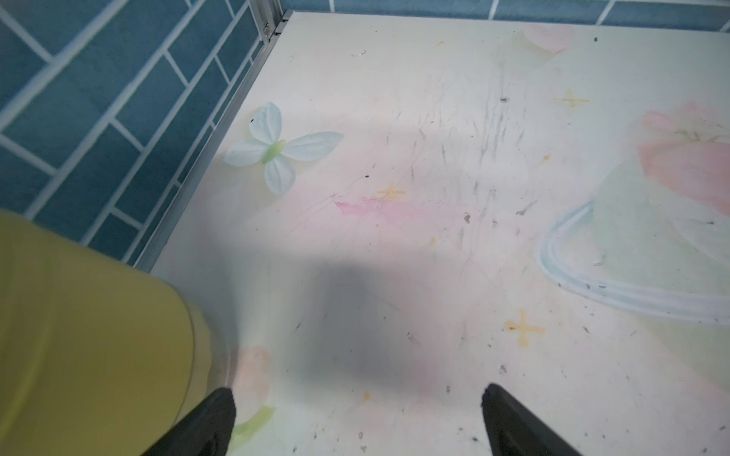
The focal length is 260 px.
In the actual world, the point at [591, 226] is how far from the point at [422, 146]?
Approx. 14.4 centimeters.
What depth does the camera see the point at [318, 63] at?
Approx. 31.0 centimeters.
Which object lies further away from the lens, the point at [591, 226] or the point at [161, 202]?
The point at [161, 202].
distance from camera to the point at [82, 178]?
Approx. 22.1 centimeters.
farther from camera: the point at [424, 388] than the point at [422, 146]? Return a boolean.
False
